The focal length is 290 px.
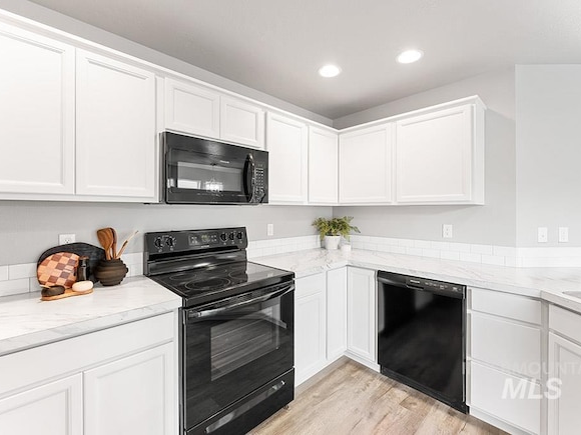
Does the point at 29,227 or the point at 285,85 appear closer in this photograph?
the point at 29,227

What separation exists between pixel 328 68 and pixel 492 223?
1865 millimetres

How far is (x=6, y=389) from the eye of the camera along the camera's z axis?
3.44ft

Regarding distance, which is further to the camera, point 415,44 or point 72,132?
point 415,44

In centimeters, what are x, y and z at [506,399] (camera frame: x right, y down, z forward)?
(137, 115, 182)

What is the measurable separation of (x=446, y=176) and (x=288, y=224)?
153 centimetres

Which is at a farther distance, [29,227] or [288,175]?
[288,175]

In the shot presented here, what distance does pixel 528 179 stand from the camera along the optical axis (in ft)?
7.45

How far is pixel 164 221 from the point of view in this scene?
6.94 feet

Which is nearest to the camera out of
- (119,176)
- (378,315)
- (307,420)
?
(119,176)

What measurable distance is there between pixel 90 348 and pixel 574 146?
341 cm

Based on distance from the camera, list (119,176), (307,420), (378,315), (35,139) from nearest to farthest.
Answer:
(35,139) → (119,176) → (307,420) → (378,315)

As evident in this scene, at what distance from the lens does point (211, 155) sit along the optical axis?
1991mm

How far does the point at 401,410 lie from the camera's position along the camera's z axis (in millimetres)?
2080

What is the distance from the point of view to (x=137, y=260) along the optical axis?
6.47 ft

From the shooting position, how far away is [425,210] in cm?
279

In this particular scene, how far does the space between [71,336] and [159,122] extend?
1.24 m

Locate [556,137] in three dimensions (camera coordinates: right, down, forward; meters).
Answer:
(2.08, -0.63, 2.25)

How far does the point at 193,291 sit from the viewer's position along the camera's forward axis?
1.62m

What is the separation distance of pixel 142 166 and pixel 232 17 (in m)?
1.05

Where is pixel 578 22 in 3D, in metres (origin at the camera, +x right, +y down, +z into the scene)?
(1.75, -1.19, 1.75)

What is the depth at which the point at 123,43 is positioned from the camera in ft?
6.36

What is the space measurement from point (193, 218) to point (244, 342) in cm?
104
